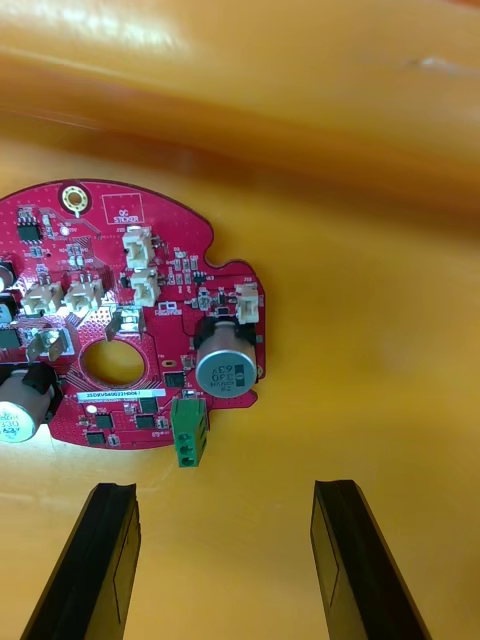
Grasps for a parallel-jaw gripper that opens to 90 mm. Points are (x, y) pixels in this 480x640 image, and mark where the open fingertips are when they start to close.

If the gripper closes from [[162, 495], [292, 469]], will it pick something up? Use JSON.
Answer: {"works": false, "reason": "misses"}

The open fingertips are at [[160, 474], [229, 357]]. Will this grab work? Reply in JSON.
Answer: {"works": false, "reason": "blocked"}

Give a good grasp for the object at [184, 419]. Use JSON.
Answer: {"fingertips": [[144, 428], [240, 415]]}

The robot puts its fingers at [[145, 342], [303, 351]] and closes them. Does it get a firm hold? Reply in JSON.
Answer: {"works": true}

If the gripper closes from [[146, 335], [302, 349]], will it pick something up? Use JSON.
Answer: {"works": true}

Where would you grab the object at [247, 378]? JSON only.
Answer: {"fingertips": [[156, 331], [294, 332]]}

